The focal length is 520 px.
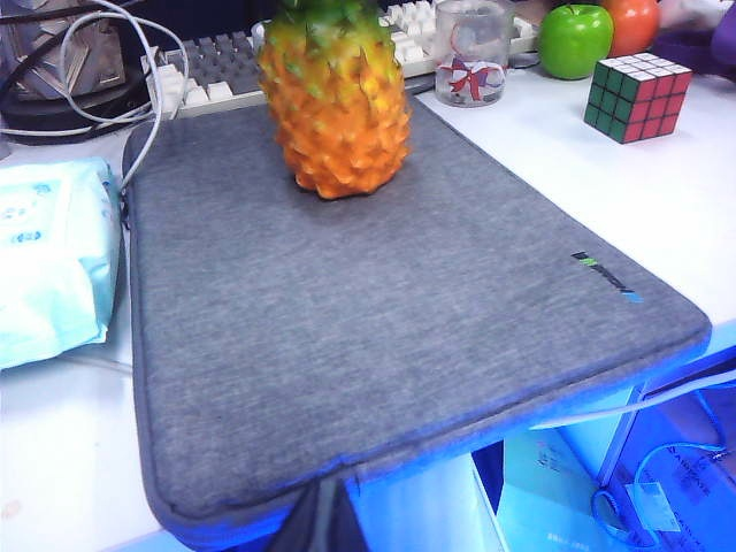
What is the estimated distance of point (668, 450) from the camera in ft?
2.372

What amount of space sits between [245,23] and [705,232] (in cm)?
55.4

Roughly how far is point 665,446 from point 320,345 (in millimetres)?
667

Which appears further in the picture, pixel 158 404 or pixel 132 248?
pixel 132 248

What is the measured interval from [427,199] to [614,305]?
150 millimetres

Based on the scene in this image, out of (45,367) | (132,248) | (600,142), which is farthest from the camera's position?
(600,142)

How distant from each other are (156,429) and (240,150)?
0.921 feet

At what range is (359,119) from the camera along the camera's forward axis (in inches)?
13.16

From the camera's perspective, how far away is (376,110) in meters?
0.337

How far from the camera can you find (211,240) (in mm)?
337

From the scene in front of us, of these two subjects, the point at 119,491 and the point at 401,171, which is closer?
the point at 119,491

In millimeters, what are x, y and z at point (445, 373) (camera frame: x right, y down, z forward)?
(31, 44, 238)

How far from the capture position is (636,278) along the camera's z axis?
28.4 cm

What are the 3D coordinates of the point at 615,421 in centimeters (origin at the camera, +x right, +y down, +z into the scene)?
(35.4, 21.5, 78.1)

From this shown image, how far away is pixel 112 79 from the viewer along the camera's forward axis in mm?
537

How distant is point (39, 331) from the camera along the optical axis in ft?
0.854

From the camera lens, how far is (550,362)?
0.786 ft

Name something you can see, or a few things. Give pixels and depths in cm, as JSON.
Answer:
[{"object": "cube", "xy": [635, 97], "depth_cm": 44.3}, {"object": "wipes pack", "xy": [46, 270], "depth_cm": 27.3}]
